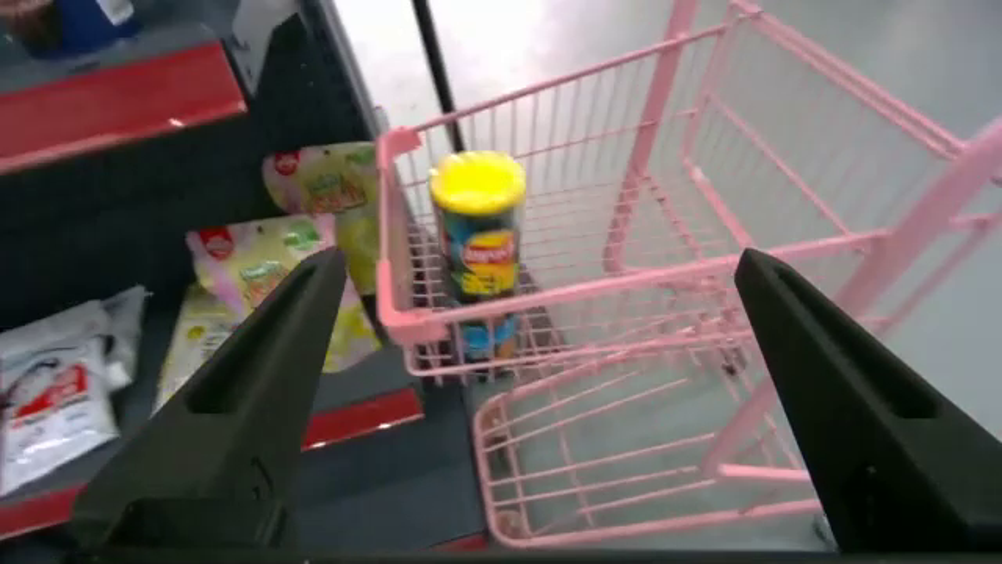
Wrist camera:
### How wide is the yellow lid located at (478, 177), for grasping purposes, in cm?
6.8 centimeters

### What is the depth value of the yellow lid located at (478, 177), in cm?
37.4 centimeters

